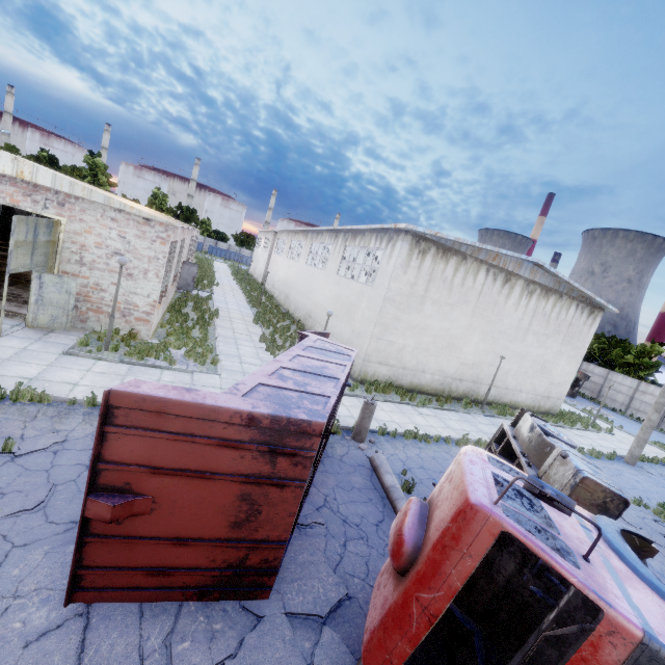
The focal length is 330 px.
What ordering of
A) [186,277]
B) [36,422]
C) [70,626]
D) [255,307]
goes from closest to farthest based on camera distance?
[70,626] → [36,422] → [186,277] → [255,307]

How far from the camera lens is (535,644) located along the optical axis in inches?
123

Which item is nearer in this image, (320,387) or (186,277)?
(320,387)

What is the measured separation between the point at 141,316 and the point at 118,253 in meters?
2.65

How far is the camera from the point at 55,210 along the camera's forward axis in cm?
1213

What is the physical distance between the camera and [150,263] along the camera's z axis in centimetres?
1360

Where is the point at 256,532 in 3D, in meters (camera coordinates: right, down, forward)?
(-1.10, 2.89, 4.81)

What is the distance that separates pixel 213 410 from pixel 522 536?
364cm

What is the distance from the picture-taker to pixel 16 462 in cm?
628

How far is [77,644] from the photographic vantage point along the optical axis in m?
3.95

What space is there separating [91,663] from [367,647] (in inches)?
129

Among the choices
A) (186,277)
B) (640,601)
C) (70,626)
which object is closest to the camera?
(640,601)

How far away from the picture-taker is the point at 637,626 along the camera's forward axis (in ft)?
9.23

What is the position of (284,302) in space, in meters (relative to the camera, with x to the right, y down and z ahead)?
(-4.91, -3.01, 33.81)

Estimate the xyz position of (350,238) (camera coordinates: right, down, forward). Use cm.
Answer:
(118, -610, 2158)

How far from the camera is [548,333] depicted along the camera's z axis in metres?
20.9

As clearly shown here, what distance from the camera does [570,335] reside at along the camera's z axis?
21719mm

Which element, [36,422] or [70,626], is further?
[36,422]

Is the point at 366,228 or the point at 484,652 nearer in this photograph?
the point at 484,652

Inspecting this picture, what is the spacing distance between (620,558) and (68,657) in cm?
644

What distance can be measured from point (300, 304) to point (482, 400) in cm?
1580

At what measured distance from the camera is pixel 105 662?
154 inches

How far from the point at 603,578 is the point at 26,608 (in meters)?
6.66
